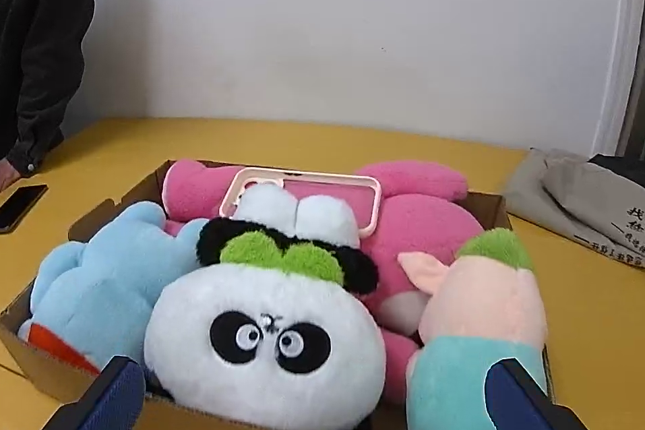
| depth reading for the pink plush toy @ x=419, y=217 (mm) | 369 |
| farther item, the blue plush toy @ x=97, y=290 vs the phone @ x=7, y=217 | phone |
| camera range to the panda plush (mm) | 251 |
| the panda plush width (mm) | 147 |
